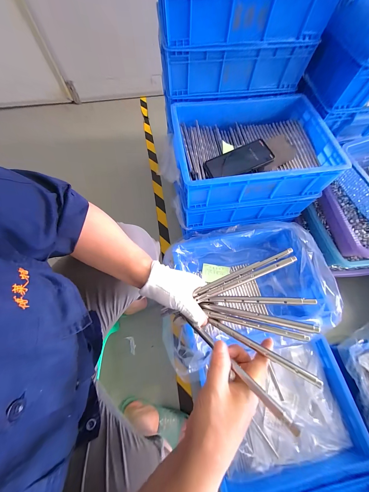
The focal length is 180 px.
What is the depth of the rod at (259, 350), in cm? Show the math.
Edges: (208, 319), (323, 385)
Real size ≈ 16.5 cm
Size in the image = √((323 − 208)² + (385 − 319)²) = 133 px
Depth = focal length × real size / size in the image = 180 × 16.5 / 133 = 22.3 cm
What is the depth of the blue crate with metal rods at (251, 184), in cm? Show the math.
Edges: (175, 158), (341, 146)
Real size ≈ 48.3 cm
Size in the image = √((341 − 175)² + (158 − 146)²) = 166 px
Depth = focal length × real size / size in the image = 180 × 48.3 / 166 = 52.4 cm
